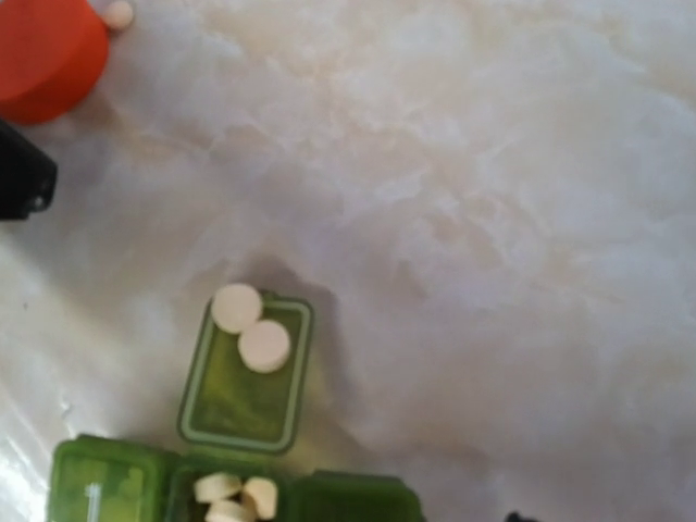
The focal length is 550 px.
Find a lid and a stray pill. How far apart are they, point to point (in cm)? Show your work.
Lid: pixel (104, 481), depth ≈ 11.8 cm
Stray pill: pixel (264, 342), depth ≈ 13.4 cm
Offset in the image plane ≈ 4.8 cm
Depth offset = 13.4 - 11.8 = 1.6 cm
Distance = √(offset in the image plane² + depth offset²) = √(4.8² + 1.6²) = 5.1 cm
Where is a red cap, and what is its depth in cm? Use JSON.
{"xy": [54, 40], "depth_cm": 16.4}
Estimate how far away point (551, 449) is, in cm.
13.3
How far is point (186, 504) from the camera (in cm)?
12.5
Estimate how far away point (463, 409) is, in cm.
13.9
